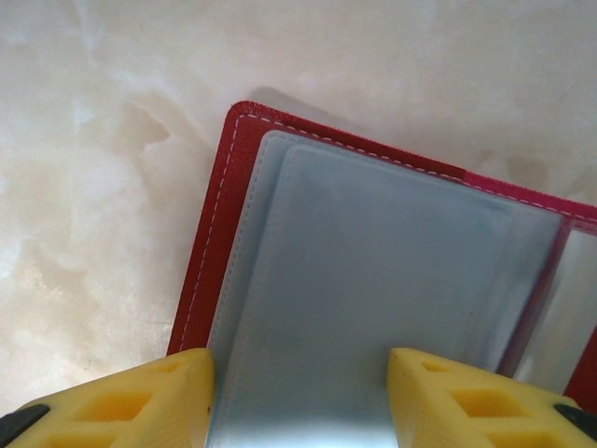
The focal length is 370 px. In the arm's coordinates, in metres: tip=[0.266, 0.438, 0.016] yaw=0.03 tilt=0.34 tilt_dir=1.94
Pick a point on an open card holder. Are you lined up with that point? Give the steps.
Open card holder: pixel (373, 279)
Spot straight below the gripper: (301, 366)
Error right in the picture ≈ 0.018 m
Error up in the picture ≈ 0.023 m
Picture right, in the arm's axes = (cos(yaw), sin(yaw)) = (cos(0.03), sin(0.03)) = (1.000, 0.030)
Picture up, in the arm's axes = (-sin(yaw), cos(yaw)) = (-0.030, 1.000)
Move = error right × picture right + error up × picture up = 0.018 × (1.000, 0.030) + 0.023 × (-0.030, 1.000) = (0.017, 0.024) m
New position = tip + move = (0.266, 0.438) + (0.017, 0.024) = (0.283, 0.462) m
Length of the move = √(0.017² + 0.024²) = 0.029 m
Lined up (within 0.02 m)? 0.029 ≥ 0.02, so no
